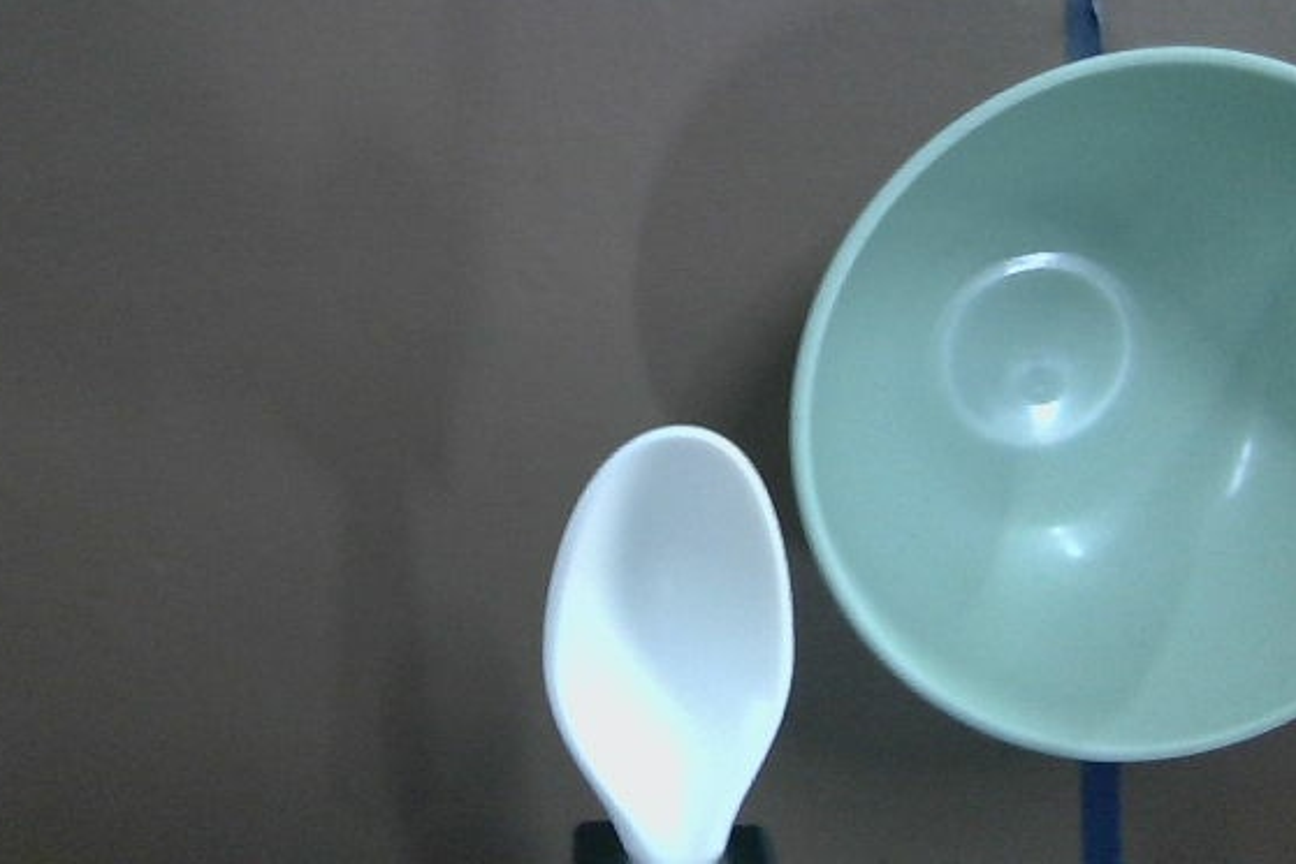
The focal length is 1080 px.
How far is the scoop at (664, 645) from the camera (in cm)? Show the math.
Physical span ≈ 3.5 cm
Edges: (545, 645), (791, 645)
Span in pixels = 791 − 545 = 246 px
Depth = focal length × physical span / span in pixels = 1080 × 3.5 / 246 = 15.4 cm
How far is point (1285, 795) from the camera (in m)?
0.268
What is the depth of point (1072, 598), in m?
0.239
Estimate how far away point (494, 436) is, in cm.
25.9
